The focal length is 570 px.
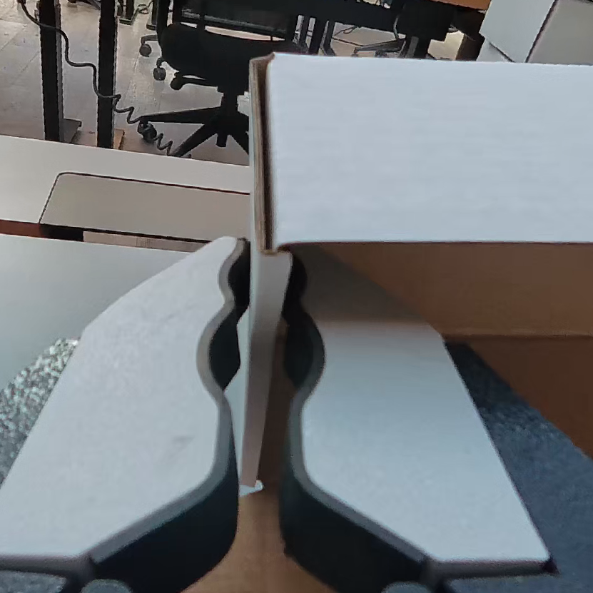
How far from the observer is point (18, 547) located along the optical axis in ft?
0.204

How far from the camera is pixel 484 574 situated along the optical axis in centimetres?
6.4

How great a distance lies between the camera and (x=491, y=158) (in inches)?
4.04

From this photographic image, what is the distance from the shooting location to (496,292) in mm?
182

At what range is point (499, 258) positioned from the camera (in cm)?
16.6

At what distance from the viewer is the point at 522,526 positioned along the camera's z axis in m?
0.068

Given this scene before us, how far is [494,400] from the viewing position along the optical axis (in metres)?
0.085

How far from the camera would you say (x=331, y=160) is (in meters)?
0.099
